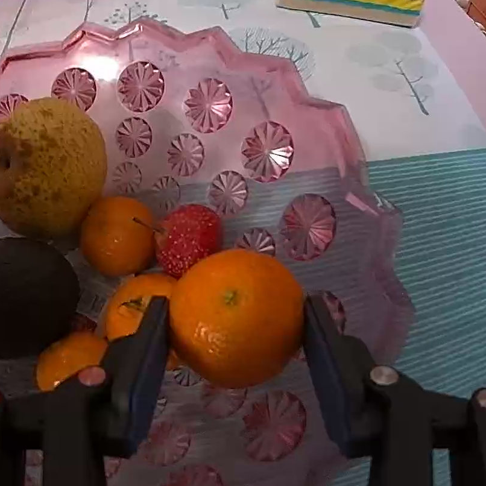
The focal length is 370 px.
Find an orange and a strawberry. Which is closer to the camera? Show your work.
Orange: pixel (236, 307), depth ≈ 10.3 cm
Strawberry: pixel (189, 236), depth ≈ 16.0 cm
Compare the depths: 10.3 < 16.0
Answer: orange
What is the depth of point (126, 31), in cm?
18.8
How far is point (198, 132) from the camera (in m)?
0.20
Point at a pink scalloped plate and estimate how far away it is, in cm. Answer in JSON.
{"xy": [199, 119], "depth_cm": 19.5}
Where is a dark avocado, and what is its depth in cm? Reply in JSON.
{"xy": [11, 301], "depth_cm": 13.1}
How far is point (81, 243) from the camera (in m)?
0.17
